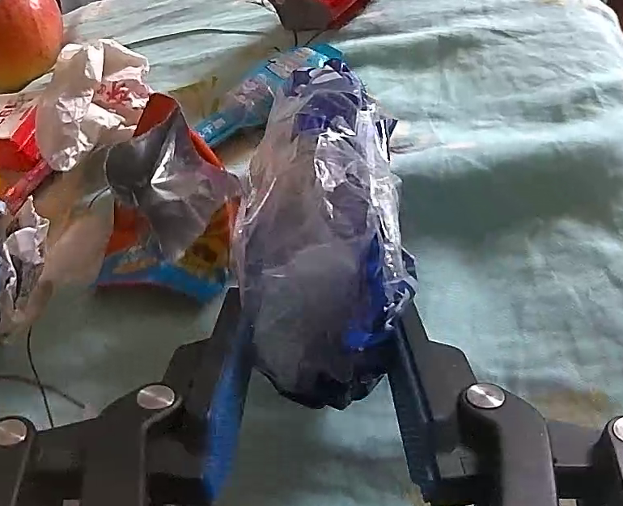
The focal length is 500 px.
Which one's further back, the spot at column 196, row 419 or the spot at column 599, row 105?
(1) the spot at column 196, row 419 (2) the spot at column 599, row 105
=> 2
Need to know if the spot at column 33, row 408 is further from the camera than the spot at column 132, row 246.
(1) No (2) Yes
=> 1
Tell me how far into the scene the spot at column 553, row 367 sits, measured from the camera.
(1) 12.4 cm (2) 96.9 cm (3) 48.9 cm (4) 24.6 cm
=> 1
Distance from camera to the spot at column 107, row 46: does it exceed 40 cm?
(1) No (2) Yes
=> 1
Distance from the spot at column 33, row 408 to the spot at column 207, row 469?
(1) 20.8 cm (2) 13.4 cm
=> 2
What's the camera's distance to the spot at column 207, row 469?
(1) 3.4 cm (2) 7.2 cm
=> 2
